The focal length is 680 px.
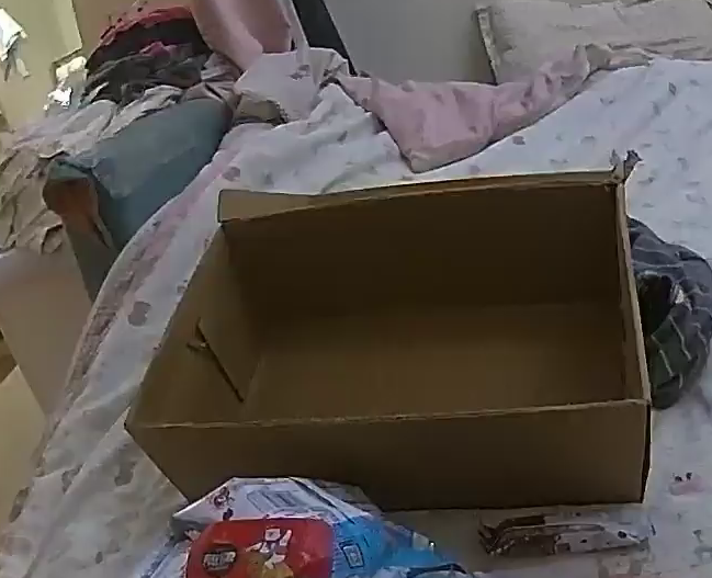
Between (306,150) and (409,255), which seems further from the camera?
(306,150)

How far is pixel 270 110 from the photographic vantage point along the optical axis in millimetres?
1043

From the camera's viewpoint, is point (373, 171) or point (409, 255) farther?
point (373, 171)

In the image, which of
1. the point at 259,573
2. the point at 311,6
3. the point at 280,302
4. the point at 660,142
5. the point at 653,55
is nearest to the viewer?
the point at 259,573

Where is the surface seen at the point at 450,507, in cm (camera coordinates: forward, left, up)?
(35.7, -5.1, -12.0)

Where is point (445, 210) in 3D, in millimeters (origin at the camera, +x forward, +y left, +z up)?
(445, -57, 53)

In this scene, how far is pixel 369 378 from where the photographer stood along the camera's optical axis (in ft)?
1.548

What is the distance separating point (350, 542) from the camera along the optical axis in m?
0.270

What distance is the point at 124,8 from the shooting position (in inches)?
63.84

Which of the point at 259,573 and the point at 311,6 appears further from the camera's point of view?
the point at 311,6

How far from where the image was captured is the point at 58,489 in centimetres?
50.7

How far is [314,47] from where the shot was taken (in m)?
1.248

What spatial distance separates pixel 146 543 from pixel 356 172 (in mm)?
646

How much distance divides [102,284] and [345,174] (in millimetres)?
350

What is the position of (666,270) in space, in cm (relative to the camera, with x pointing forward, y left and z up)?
(44.9, -21.8, 2.0)

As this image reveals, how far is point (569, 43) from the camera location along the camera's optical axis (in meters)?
1.550

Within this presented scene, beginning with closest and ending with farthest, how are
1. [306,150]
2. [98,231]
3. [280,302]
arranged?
[280,302]
[98,231]
[306,150]

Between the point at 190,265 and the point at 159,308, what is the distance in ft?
0.215

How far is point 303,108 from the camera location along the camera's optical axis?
3.501 feet

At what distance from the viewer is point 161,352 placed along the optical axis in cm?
40.5

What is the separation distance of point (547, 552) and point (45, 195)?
2.073 feet

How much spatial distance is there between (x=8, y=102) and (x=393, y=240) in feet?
10.278

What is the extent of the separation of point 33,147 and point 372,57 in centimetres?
100.2
